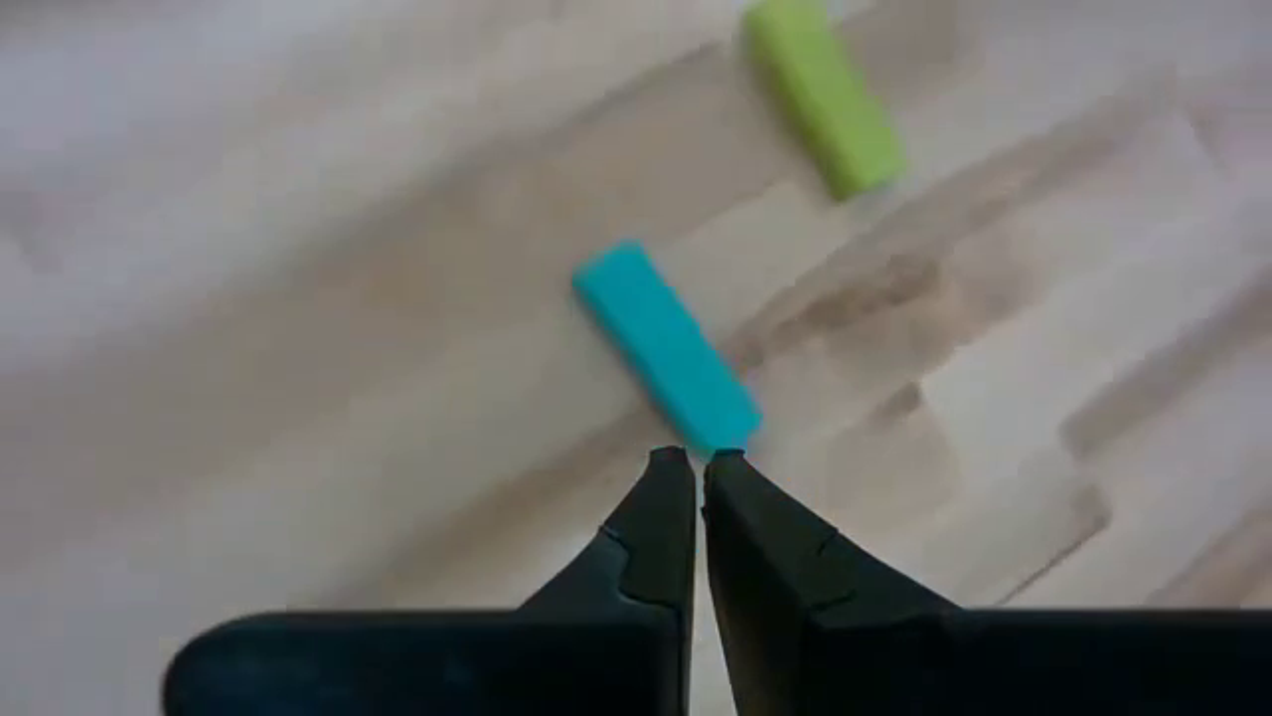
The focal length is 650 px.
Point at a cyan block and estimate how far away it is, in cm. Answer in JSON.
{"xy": [666, 347], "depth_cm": 21.0}
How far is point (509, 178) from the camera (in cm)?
22.0
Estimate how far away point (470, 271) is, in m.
0.215
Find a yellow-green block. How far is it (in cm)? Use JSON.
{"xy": [823, 94], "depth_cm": 22.8}
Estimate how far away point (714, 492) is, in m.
0.090
